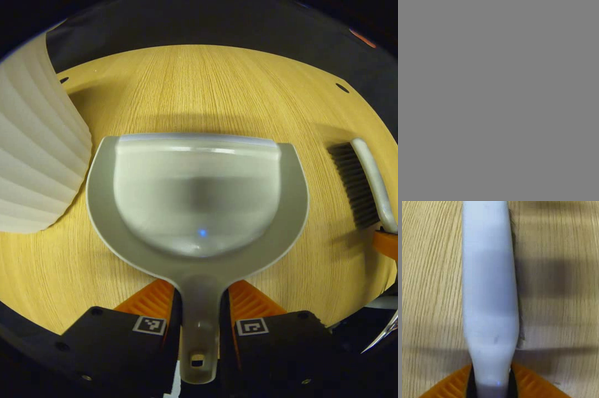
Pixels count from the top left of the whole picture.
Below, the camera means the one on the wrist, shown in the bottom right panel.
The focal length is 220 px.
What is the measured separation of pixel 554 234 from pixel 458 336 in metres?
0.122

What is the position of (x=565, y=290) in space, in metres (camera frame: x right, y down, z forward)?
(0.051, -0.007, 0.161)

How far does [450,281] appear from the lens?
0.170 m

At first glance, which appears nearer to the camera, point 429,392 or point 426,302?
point 429,392

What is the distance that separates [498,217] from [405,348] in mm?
136

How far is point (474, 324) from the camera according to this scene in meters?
0.112

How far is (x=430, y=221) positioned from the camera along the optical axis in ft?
0.597

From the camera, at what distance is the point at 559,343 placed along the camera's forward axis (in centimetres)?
15.5

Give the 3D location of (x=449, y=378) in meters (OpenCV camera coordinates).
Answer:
(-0.029, 0.055, 0.119)

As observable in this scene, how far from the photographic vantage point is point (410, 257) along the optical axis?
6.93 inches

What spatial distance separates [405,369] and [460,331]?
6.2 cm

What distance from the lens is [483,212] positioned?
122 millimetres

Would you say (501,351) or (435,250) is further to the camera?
(435,250)

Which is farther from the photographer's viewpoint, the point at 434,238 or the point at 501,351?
the point at 434,238

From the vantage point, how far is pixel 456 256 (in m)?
0.174

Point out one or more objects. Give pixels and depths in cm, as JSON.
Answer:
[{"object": "white broom", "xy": [489, 274], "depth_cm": 11.6}]

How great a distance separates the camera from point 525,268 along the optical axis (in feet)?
0.546

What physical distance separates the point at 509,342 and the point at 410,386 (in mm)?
107
